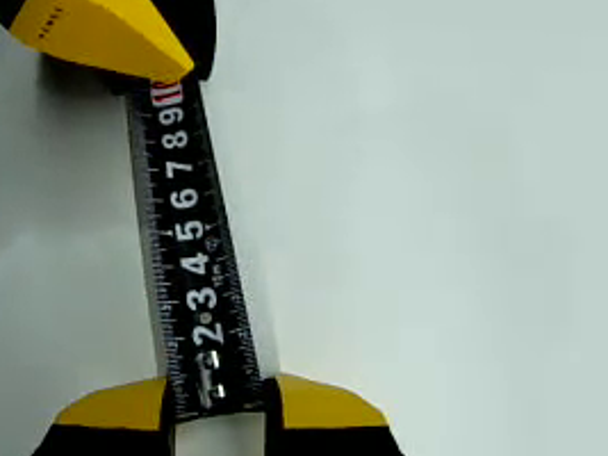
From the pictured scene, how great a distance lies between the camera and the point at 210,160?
13.5cm

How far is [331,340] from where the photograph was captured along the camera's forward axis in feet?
0.466

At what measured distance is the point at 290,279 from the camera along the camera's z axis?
146 mm

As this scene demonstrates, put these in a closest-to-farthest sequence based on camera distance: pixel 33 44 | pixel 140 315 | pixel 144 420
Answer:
pixel 144 420, pixel 33 44, pixel 140 315

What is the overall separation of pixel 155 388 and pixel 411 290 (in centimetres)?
8.3

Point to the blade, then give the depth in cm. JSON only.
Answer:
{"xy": [190, 270], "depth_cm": 12.1}

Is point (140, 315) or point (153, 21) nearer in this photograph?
point (153, 21)

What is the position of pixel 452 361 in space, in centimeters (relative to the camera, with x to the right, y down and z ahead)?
(4.7, 4.3, 14.4)

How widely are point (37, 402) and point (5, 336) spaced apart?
24 mm

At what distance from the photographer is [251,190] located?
0.152 meters

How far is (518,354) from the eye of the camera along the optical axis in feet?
0.479

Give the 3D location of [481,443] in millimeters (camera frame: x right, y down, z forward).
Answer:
(58, 70, 137)

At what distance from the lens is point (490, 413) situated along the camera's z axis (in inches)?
5.52

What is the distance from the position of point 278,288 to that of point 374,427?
6.2 cm

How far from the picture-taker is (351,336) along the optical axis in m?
0.143

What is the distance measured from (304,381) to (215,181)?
59 mm

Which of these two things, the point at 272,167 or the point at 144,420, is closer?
the point at 144,420

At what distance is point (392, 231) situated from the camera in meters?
0.153
